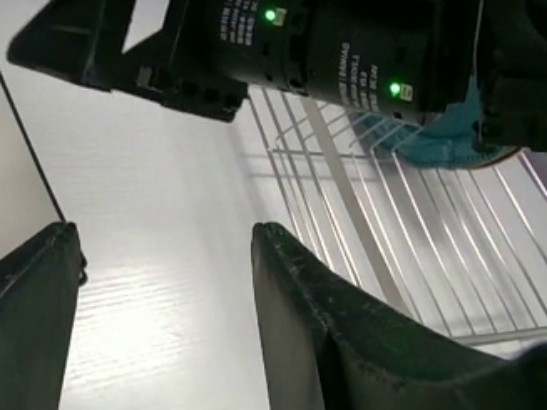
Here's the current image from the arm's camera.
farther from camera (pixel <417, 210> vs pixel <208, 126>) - Pixel <417, 210>
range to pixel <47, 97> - 50.3 centimetres
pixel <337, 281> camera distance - 10.7 centimetres
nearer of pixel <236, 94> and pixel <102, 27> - Pixel <102, 27>
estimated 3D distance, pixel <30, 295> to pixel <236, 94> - 23.2 centimetres
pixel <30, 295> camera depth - 10.2 centimetres
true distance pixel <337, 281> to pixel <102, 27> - 19.5 centimetres
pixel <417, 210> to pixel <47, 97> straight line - 39.1 centimetres
